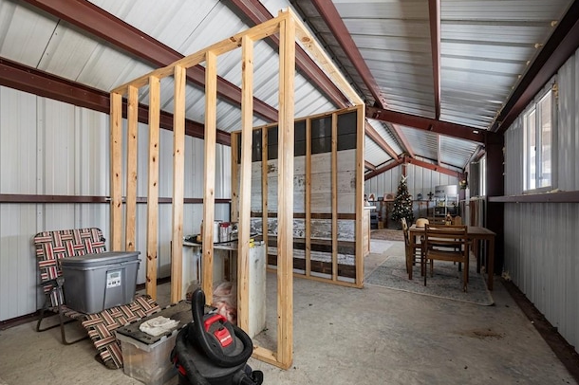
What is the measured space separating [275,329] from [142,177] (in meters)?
2.63

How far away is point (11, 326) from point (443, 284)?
486 cm

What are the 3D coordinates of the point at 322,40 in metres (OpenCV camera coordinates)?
(0.42, -1.93, 3.22)

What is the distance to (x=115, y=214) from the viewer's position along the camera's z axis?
9.40 feet

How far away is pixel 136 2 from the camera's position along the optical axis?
2.14m

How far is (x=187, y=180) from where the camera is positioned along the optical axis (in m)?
4.10

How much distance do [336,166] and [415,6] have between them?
2.05 metres

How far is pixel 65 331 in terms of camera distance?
2323 millimetres

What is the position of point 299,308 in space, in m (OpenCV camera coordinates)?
(0.11, 1.29, 2.82)

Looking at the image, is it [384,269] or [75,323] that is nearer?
[75,323]

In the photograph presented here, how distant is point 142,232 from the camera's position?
3445mm

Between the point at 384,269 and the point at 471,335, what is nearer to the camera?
the point at 471,335

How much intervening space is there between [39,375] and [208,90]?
240 cm

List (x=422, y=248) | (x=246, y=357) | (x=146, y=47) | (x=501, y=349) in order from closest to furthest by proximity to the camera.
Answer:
(x=246, y=357) → (x=501, y=349) → (x=146, y=47) → (x=422, y=248)

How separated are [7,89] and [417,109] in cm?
539

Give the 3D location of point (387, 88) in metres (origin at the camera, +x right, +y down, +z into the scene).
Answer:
(1.53, -1.62, 3.97)

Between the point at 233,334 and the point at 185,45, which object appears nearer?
the point at 233,334

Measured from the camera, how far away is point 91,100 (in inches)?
116

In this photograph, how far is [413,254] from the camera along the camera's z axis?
3934 millimetres

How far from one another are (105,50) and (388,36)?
113 inches

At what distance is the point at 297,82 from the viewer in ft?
12.8

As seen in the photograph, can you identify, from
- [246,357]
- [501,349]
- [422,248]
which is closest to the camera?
[246,357]

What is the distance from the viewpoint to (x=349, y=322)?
2.48 metres
